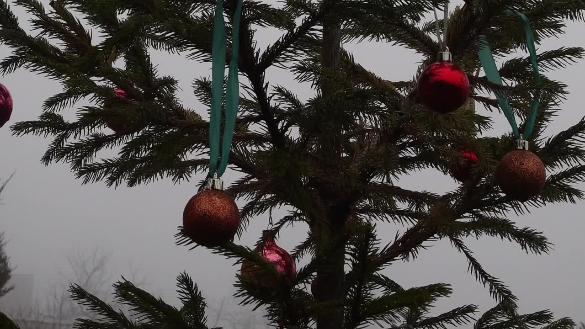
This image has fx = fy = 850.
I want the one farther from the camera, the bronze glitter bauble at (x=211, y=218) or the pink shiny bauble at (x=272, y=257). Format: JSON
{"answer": "pink shiny bauble"}
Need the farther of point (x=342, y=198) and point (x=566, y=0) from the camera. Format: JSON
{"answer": "point (x=342, y=198)"}
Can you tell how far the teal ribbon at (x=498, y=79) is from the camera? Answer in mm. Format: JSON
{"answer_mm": 1004}
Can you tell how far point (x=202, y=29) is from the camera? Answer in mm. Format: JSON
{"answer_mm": 896}
